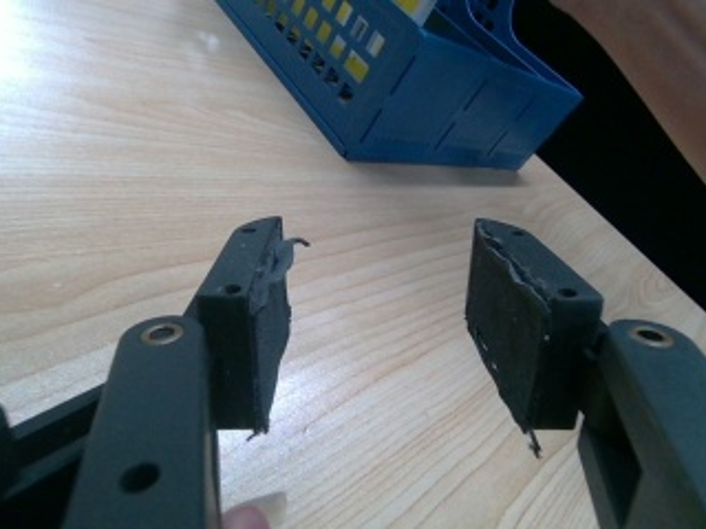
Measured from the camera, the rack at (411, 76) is 28.0cm away.
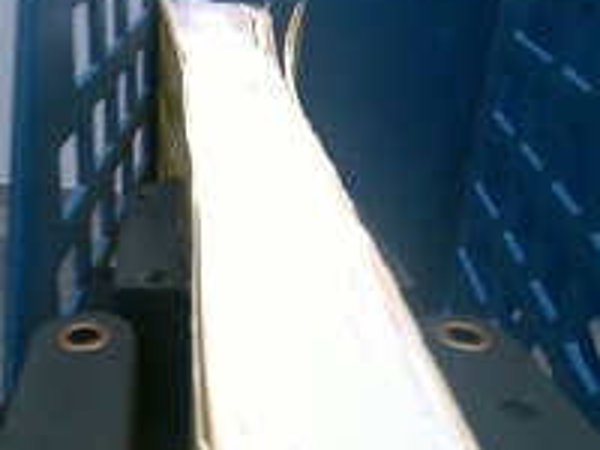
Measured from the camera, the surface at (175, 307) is 7.8cm away.
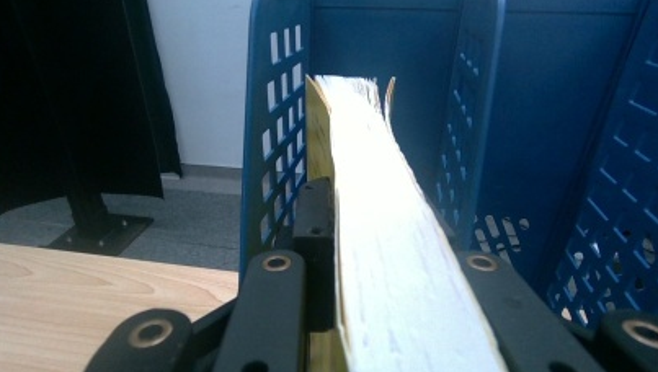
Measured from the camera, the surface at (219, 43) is 154.2cm away.
